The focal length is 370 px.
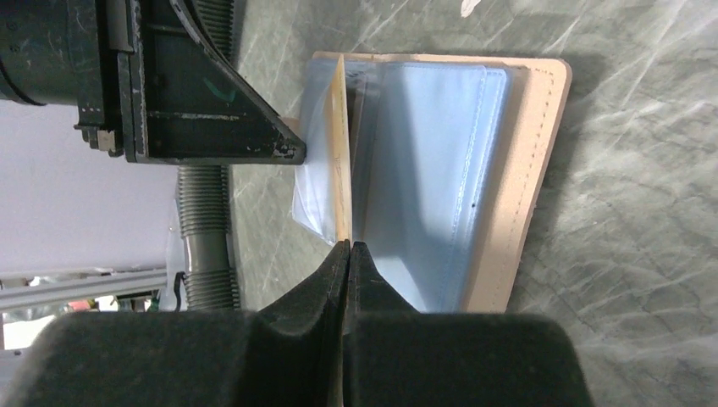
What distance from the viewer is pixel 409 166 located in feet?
0.487

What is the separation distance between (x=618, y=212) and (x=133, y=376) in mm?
111

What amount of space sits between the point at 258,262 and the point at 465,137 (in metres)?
0.246

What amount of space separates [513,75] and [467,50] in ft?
0.103

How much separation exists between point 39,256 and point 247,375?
0.788m

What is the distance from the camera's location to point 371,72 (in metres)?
0.172

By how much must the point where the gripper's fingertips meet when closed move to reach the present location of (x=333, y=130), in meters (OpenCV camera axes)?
(-0.010, -0.054, 0.034)

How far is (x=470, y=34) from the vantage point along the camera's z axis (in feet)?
0.441

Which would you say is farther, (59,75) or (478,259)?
(59,75)

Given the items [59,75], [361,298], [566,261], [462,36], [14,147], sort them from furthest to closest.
[14,147] > [59,75] > [462,36] > [566,261] > [361,298]

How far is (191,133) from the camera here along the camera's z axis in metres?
0.183

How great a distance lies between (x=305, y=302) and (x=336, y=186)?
0.343 feet

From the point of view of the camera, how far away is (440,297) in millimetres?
135

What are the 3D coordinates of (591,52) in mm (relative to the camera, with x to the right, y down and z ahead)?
(63, -42, 102)

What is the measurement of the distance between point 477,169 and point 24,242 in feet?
2.405

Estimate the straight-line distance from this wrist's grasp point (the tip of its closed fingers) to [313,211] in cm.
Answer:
6.2

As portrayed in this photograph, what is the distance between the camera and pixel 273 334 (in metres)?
0.041

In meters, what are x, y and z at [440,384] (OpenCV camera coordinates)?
(0.006, 0.015, 0.029)

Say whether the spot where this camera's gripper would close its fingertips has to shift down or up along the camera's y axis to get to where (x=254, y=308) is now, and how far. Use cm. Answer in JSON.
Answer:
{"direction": "down", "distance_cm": 7.8}

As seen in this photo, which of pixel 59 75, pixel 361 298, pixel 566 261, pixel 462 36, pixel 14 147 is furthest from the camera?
pixel 14 147

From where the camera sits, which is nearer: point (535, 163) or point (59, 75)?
point (535, 163)

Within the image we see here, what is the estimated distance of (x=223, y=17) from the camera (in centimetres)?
33.2

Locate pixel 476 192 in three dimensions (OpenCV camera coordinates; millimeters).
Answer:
(36, -3, 121)

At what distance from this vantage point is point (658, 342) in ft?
0.301

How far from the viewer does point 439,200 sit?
134mm

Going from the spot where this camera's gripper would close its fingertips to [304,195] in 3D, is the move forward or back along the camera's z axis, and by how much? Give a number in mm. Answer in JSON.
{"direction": "forward", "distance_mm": 62}

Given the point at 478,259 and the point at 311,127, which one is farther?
the point at 311,127
